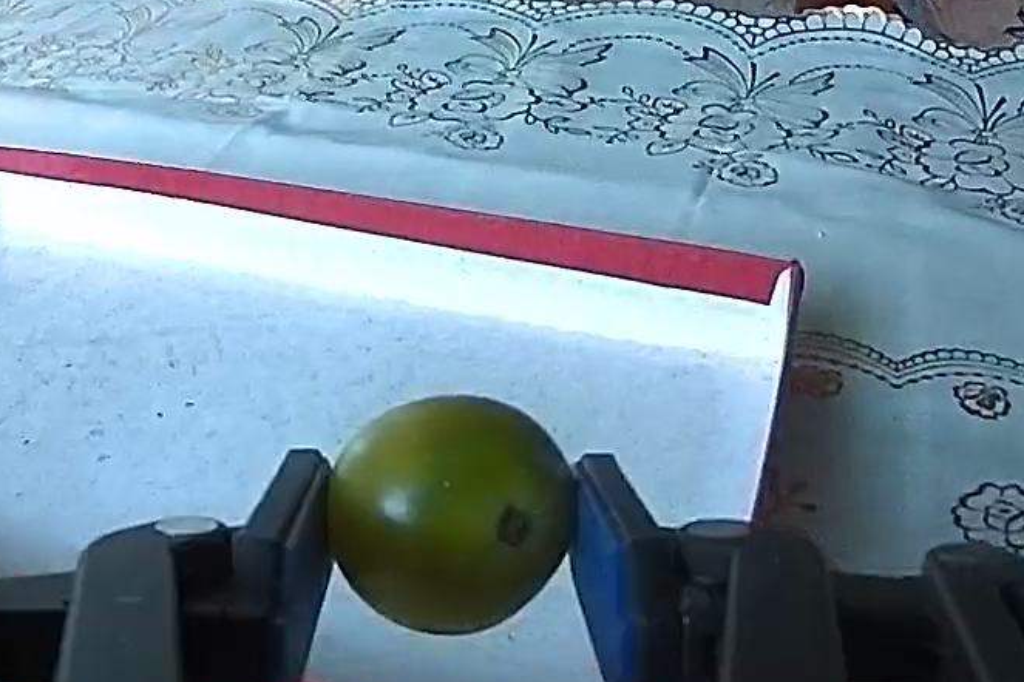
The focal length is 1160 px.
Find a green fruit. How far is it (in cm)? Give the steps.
Location: (453, 503)
Endpoints: (450, 397), (450, 633)
Span in the image = 633 − 397 = 236 px
Actual span ≈ 2.7 cm
Distance = focal length × actual span / span in the image = 1160 × 2.7 / 236 = 13.3 cm
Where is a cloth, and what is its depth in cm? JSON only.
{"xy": [1003, 232], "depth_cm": 41.3}
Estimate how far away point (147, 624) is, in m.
0.078
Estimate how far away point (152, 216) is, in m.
0.413
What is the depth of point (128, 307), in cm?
38.6
